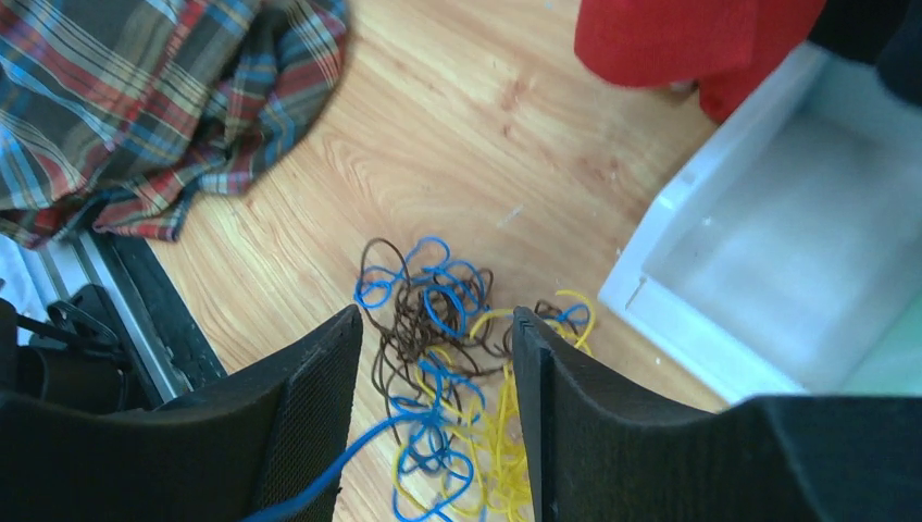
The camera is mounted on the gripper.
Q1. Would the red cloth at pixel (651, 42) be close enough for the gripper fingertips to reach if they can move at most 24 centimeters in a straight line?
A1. yes

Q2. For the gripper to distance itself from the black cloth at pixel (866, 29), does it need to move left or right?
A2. left

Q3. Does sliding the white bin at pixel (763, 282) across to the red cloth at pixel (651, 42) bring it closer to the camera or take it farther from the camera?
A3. closer

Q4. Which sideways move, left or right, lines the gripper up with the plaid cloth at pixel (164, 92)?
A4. left

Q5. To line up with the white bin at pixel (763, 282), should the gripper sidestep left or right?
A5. right

